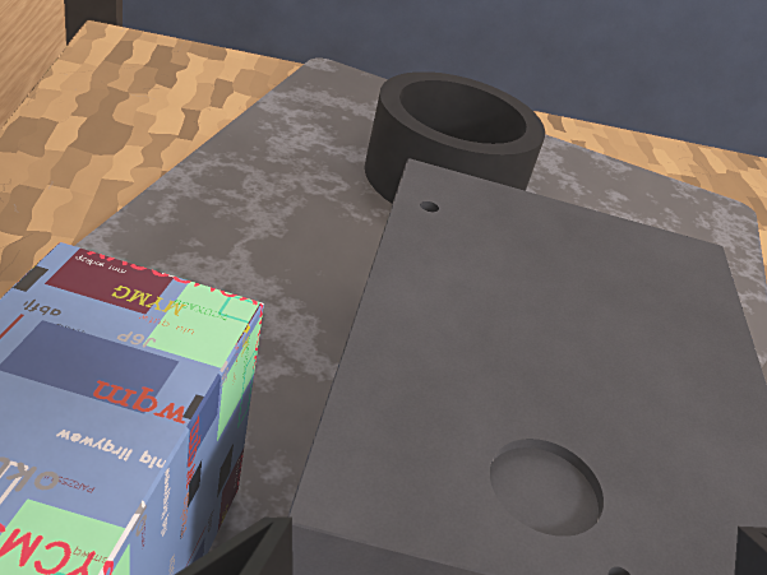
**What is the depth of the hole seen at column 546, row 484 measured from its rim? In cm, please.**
About 0.4cm

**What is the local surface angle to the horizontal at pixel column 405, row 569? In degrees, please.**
About 90 degrees

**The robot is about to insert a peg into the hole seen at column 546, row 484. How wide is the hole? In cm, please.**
About 3.2cm

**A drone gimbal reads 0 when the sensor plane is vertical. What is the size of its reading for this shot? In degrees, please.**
About 37 degrees

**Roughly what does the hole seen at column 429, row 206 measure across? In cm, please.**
About 0.8cm

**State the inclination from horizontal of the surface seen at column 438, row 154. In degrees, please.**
About 90 degrees

